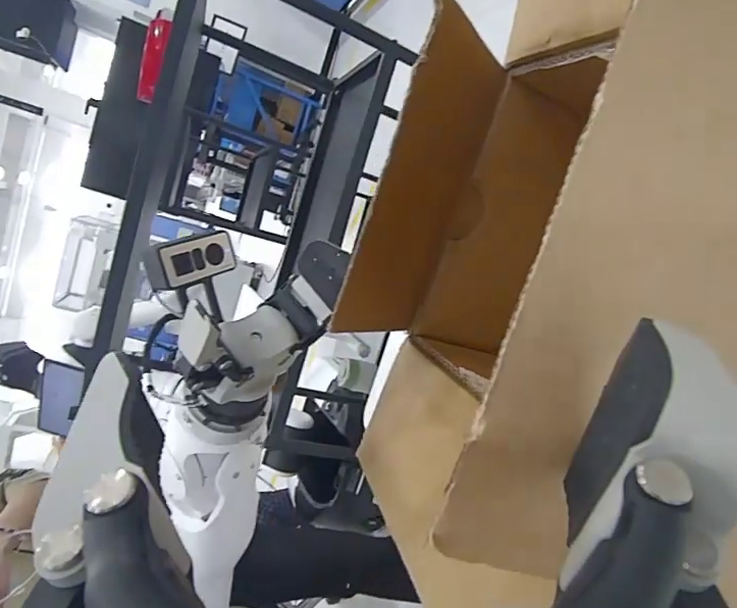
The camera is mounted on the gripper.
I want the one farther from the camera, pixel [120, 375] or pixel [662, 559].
Pixel [120, 375]
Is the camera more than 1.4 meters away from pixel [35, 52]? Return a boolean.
True
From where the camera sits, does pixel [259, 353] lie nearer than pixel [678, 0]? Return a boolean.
False
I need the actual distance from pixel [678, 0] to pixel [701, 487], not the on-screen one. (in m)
0.125 meters
